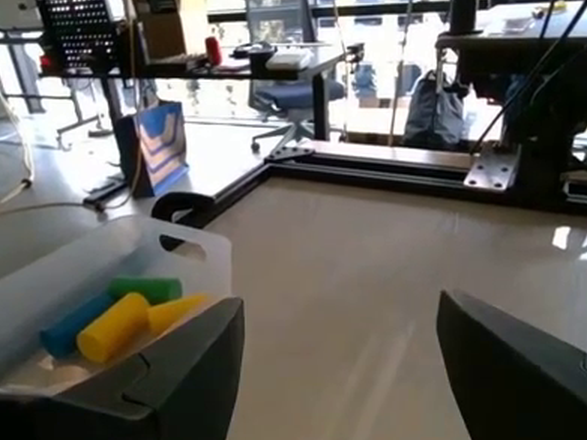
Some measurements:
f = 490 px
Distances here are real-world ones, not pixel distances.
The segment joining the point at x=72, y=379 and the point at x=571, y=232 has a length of 50.9cm.
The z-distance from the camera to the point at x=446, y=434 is 31.3cm.
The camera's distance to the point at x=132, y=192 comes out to 290.8cm.
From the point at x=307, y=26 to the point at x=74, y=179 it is 189.2cm.
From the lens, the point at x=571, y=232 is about 52.7cm away.
